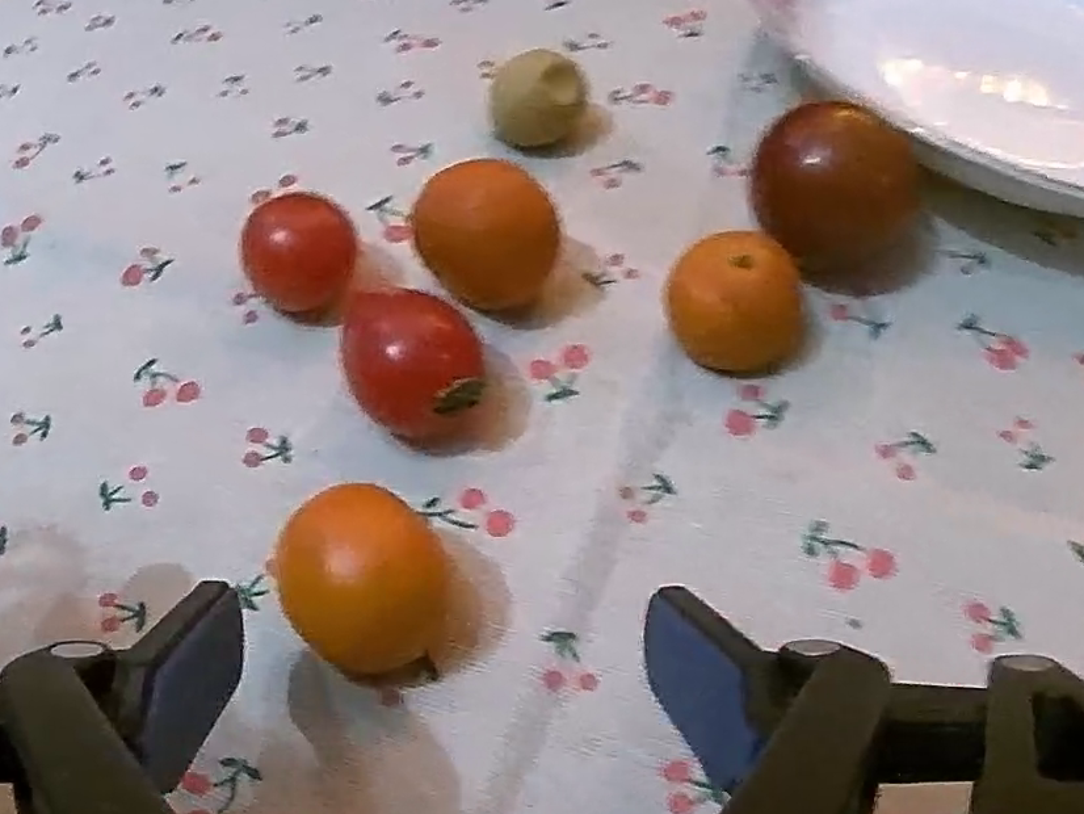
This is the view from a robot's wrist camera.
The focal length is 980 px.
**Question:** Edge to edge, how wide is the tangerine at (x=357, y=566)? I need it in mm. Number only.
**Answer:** 33

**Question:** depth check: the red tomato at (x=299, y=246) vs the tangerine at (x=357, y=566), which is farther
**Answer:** red tomato

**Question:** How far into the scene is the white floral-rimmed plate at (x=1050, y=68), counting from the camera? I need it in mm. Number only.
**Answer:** 262

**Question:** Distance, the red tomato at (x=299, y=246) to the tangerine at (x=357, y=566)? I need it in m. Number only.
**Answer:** 0.085

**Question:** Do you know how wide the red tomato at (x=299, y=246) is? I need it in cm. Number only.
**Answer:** 2.7

